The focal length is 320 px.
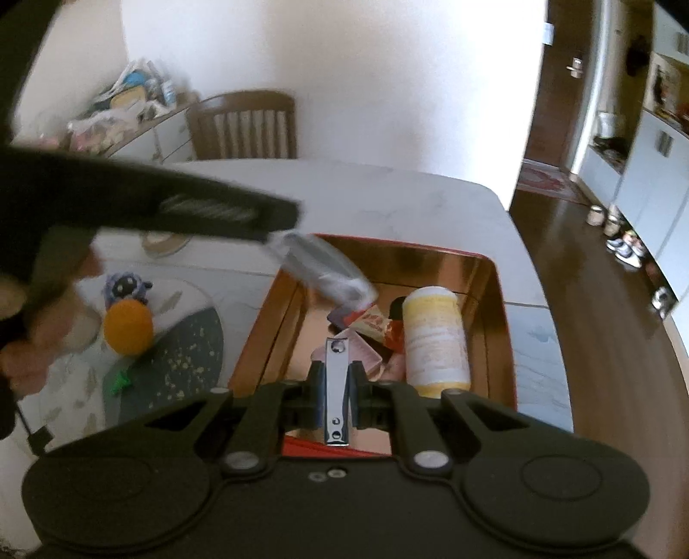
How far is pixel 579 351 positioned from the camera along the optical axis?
3.514 feet

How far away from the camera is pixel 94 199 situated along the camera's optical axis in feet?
0.209

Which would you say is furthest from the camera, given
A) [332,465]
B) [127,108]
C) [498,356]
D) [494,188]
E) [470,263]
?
[494,188]

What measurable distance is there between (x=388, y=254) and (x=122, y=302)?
0.818ft

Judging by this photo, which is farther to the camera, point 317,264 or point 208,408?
point 317,264

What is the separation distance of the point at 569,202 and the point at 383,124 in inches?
72.79

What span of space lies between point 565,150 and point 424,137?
84.97 inches

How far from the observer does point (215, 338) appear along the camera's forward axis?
0.283 meters

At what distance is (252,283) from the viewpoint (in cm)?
33.1

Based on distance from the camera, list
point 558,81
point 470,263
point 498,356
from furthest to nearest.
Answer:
point 558,81, point 470,263, point 498,356

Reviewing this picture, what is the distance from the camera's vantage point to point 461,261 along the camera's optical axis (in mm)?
268

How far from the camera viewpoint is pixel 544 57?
1.593 meters

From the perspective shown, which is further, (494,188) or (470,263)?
(494,188)

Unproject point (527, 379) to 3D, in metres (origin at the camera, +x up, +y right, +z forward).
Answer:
(-0.075, 0.168, 0.241)

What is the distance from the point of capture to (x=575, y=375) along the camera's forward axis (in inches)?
39.24

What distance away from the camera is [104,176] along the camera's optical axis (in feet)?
0.205

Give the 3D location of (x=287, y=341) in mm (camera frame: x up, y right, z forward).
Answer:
(-40, -43, 270)

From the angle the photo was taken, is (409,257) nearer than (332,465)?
No

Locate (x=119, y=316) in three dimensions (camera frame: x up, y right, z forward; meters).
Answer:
(-0.019, -0.194, 0.237)

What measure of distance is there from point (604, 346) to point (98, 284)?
5.641ft

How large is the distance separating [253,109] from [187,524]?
1.209 metres

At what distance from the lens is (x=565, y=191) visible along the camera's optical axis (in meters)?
1.994

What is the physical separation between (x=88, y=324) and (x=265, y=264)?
22.4 centimetres
